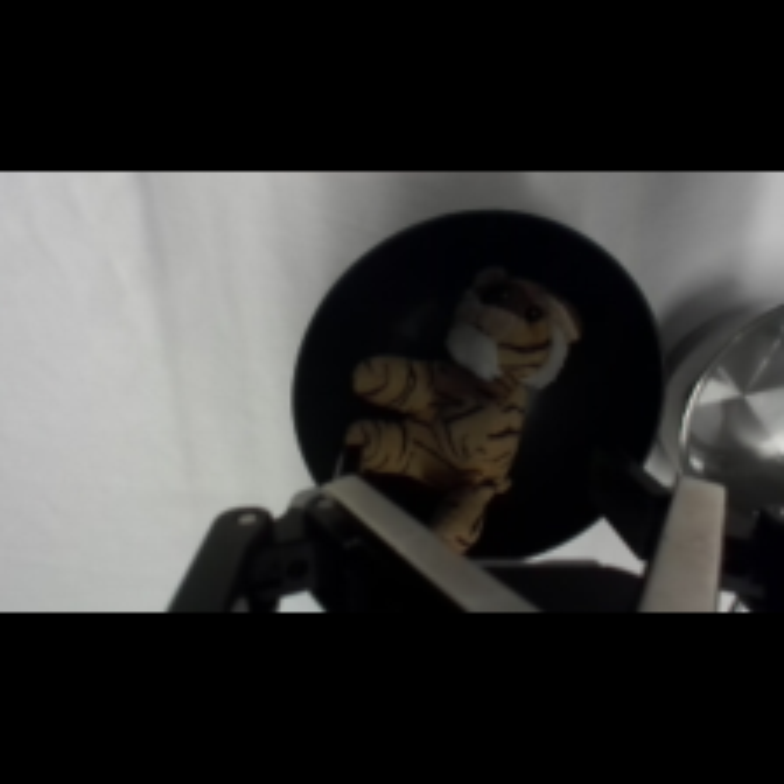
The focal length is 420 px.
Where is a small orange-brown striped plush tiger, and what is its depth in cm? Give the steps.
Pixel: (460, 432)
Edge pixels: (405, 473), (526, 281)
Size in pixels = sqrt((526 - 405)^2 + (473 - 281)^2) = 227 px
Physical size: about 11.2 cm
Distance from the camera = focal length * physical size / size in pixels = 420 * 11.2 / 227 = 20.7 cm
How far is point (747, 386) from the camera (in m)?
0.25
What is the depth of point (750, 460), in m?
0.26
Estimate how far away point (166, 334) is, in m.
0.26
